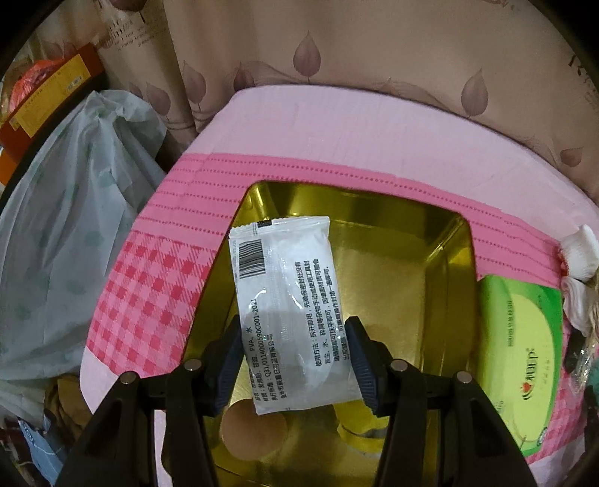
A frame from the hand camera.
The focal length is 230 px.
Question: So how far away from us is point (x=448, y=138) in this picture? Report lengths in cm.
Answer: ~24.0 centimeters

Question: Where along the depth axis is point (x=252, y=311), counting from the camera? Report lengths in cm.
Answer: ~11.1 centimeters

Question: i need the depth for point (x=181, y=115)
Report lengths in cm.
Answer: ~36.4 centimeters

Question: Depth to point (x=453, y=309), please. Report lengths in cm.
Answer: ~13.9 centimeters

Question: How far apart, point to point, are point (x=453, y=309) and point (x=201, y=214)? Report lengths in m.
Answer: ~0.251 meters

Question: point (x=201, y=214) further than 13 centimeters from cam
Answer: yes

